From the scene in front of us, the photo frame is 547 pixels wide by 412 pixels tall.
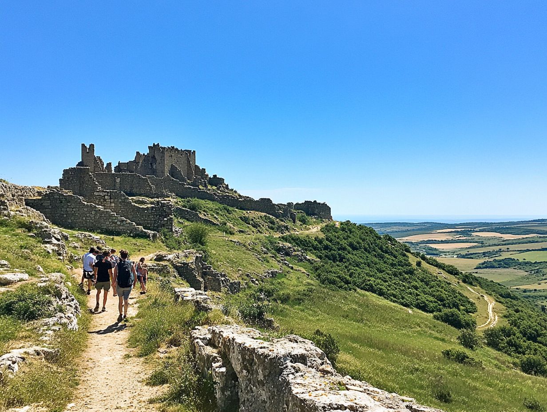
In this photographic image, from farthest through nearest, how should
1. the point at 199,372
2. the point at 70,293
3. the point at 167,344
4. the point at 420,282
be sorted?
1. the point at 420,282
2. the point at 70,293
3. the point at 167,344
4. the point at 199,372

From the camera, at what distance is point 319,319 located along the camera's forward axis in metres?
24.8

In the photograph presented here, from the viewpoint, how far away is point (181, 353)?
7.92 metres

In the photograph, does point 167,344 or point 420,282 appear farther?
point 420,282

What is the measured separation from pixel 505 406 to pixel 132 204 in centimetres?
2627

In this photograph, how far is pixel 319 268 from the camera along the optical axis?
4191 centimetres

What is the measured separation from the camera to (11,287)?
936 centimetres

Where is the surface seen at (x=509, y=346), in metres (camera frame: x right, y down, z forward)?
(25.46, 15.18, 35.50)

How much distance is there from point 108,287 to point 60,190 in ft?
52.1

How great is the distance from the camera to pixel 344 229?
62875mm

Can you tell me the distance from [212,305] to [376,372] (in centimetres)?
982

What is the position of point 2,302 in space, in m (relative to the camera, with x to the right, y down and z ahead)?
(-6.59, 2.34, 8.02)

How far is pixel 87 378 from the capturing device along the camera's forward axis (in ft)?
22.8

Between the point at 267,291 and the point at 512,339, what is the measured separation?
29363 mm

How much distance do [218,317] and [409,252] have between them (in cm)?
6765

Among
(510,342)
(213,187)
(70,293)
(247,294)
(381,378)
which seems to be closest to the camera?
(70,293)

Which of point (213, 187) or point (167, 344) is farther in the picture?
point (213, 187)

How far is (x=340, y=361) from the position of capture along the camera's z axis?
578 inches

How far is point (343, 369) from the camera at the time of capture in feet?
43.5

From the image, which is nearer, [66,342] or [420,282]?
[66,342]

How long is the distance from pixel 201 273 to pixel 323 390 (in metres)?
18.9

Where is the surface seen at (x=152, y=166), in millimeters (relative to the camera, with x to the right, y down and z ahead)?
(-19808, -6433, 53969)

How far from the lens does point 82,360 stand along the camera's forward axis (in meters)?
7.68
